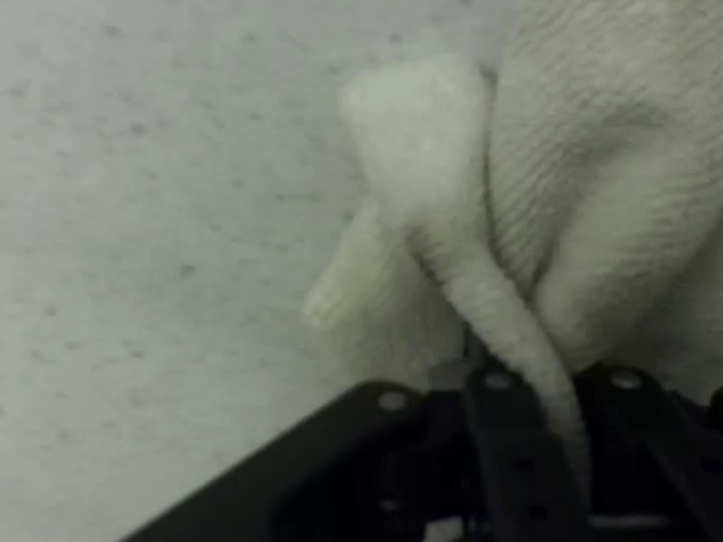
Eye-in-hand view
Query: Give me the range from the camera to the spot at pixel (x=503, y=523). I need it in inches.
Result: The depth is 3.4 in.
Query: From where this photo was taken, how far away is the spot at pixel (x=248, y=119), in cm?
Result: Roughly 16.0 cm from the viewpoint.
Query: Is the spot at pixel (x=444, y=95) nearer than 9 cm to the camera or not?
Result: no
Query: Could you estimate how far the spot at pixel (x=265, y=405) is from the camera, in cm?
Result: The camera is 19.5 cm from the spot at pixel (x=265, y=405).
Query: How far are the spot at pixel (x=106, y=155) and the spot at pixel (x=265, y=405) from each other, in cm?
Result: It comes to 7.3 cm.
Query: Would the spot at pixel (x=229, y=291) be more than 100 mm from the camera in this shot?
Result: yes
